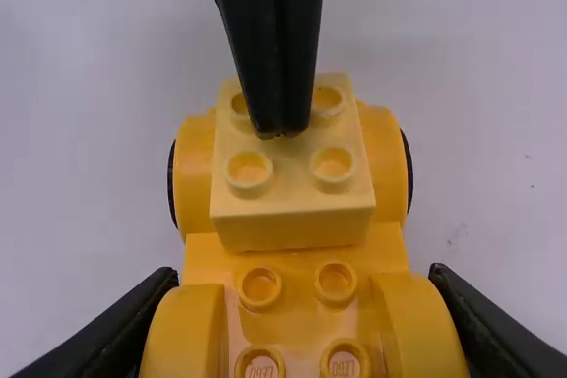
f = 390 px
Prompt: pointing at the pale yellow block @ x=292, y=190: required horizontal and vertical move
Response: The move is 0.002 m to the left and 0.033 m up.

Prompt: sideways move needed to align with the curved mudguards @ x=184, y=339?
Response: It's 0.020 m to the left.

Prompt: Depth of the curved mudguards @ x=184, y=339 from the viewer?
Response: The camera is 0.066 m from the curved mudguards @ x=184, y=339.

